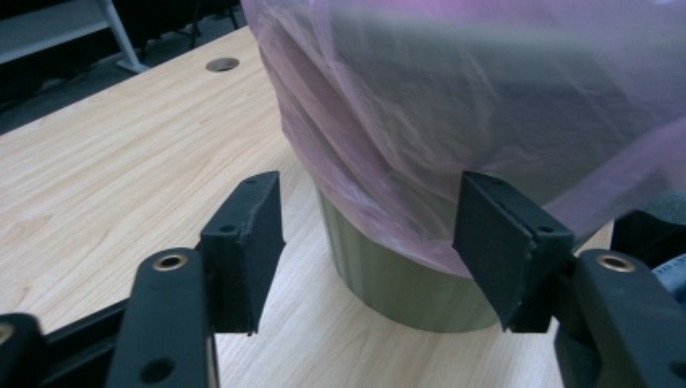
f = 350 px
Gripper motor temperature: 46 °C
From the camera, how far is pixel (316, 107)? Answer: 13 cm
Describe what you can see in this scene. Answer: A greenish-grey bin lined with a translucent pink plastic bag stands on a light wood-grain table. Two black gripper fingers reach in from the bottom of the view, and a dark floor with a pale table leg shows in the upper left. Part of what looks like blue fabric is visible at the right edge.
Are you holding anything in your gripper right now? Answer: No, my gripper is open and doesn't appear to be holding anything.
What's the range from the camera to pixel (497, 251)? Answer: 9 cm
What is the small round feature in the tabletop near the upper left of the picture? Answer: A round hole in the tabletop
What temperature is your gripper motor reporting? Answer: My gripper motor is reporting 46 °C.
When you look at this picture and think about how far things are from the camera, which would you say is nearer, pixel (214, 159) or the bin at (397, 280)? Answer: the bin at (397, 280)
